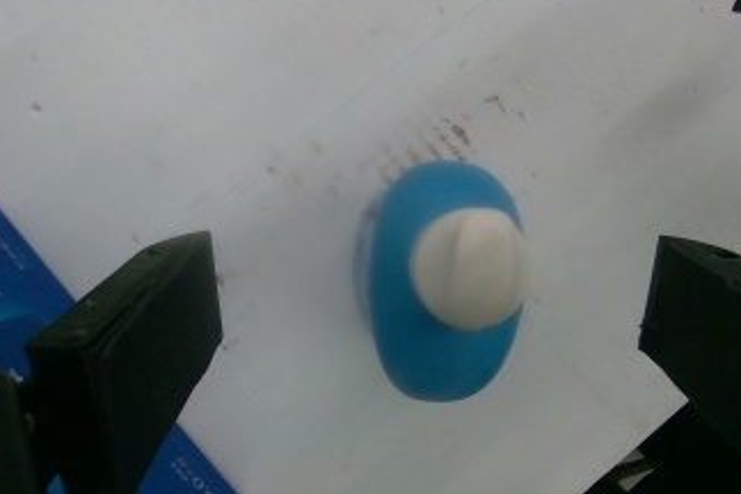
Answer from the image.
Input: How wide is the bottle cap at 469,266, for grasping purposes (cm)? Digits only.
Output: 2.9
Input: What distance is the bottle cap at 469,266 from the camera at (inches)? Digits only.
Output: 4.9
